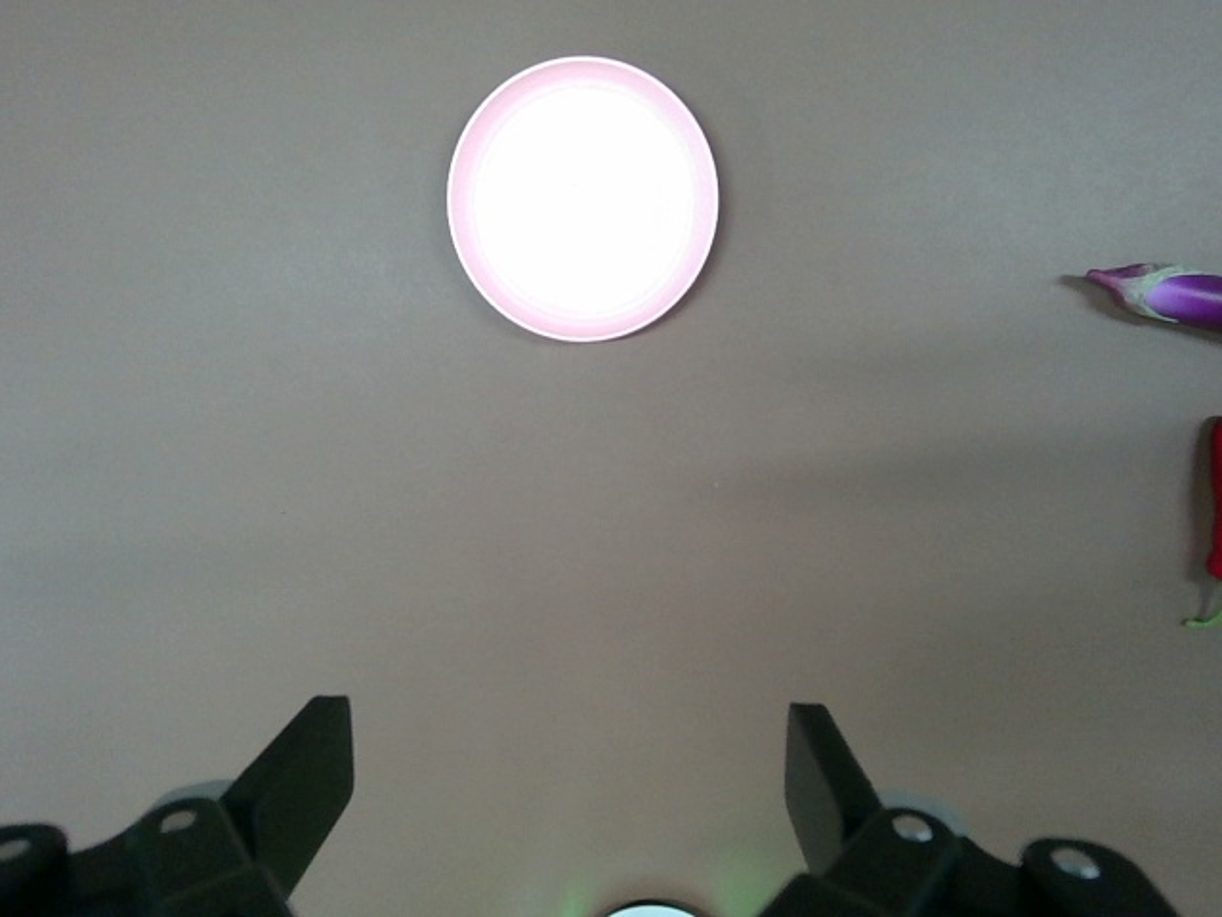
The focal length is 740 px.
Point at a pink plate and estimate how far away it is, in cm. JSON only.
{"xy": [583, 195], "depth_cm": 55.0}
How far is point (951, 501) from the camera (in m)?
0.593
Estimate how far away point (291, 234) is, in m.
0.575
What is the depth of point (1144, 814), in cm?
64.5
